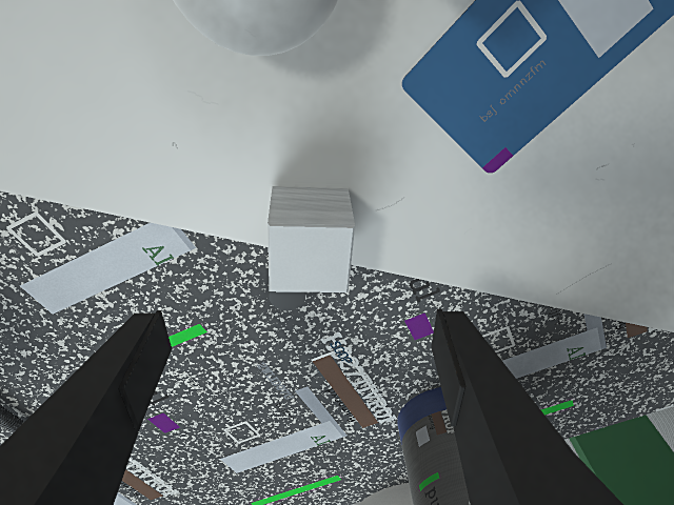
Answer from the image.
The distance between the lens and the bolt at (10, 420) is 23.5 cm.
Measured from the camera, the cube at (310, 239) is 15.7 cm away.
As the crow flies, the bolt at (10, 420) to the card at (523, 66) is 29.2 cm.
